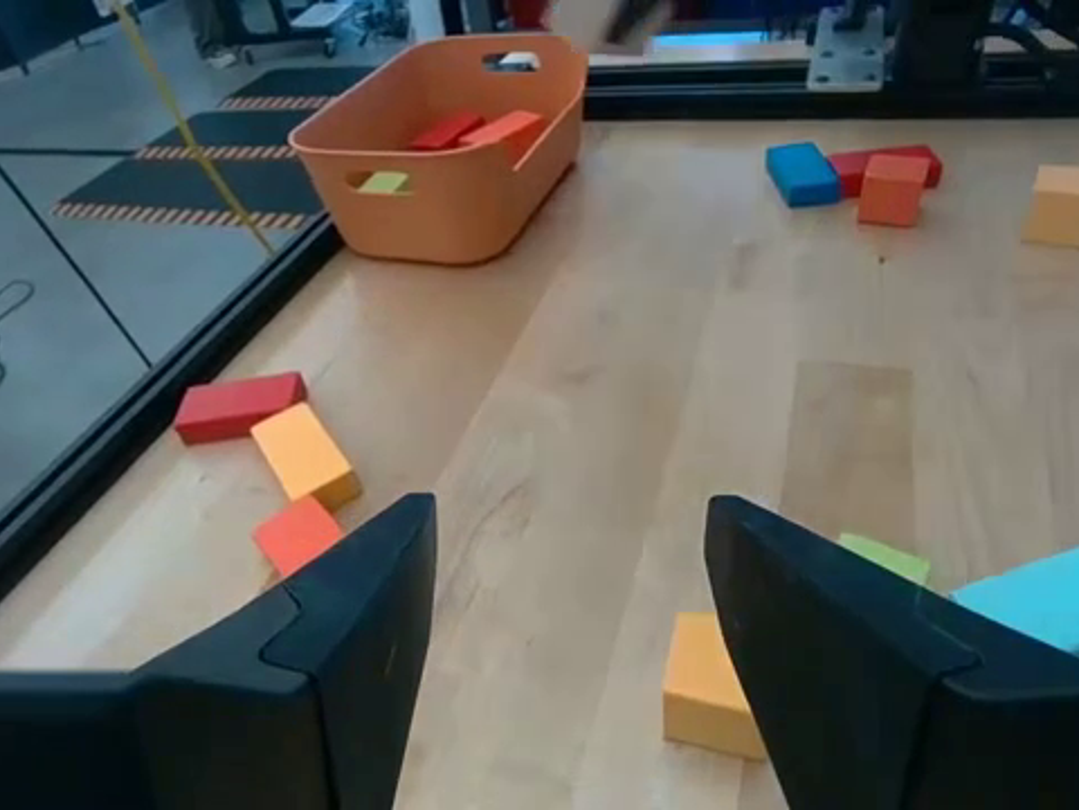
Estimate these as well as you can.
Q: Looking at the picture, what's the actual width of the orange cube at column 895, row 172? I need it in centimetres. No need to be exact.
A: 3cm.
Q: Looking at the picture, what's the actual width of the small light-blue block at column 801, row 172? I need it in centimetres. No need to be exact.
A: 4cm.
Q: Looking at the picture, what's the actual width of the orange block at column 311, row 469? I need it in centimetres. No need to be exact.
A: 3cm.
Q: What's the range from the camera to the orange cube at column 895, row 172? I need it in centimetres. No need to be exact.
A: 40cm.
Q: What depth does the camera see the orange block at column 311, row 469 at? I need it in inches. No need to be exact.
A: 12in.
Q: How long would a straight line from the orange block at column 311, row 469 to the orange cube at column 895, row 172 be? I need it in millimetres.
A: 350mm.
